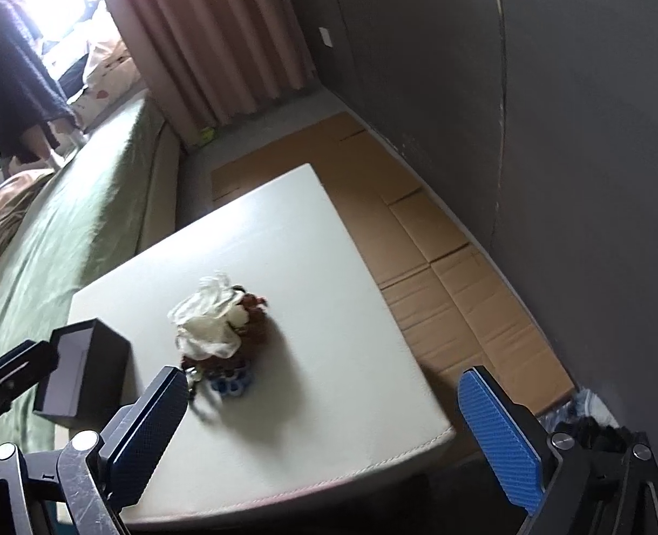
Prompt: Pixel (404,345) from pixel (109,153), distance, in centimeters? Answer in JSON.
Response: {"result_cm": 106.6}

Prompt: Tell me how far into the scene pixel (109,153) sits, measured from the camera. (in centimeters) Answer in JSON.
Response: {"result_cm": 85.7}

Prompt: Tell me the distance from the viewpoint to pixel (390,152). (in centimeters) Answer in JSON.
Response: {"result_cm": 111.9}

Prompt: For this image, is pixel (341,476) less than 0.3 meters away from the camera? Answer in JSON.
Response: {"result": true}

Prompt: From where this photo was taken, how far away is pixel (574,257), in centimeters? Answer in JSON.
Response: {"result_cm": 43.9}

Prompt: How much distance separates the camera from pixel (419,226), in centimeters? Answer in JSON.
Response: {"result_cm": 88.7}

